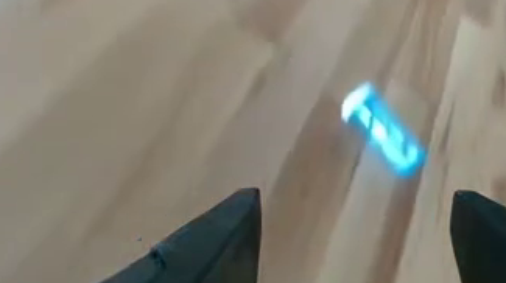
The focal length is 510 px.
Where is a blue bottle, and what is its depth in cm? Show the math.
Location: (366, 112)
Edge pixels: (351, 94), (414, 171)
Size in pixels = √((414 − 351)² + (171 − 94)²) = 99 px
Physical size ≈ 6.7 cm
Depth = focal length × physical size / size in pixels = 510 × 6.7 / 99 = 34.5 cm
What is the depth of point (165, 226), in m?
0.262
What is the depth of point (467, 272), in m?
0.096
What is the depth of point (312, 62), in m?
0.377
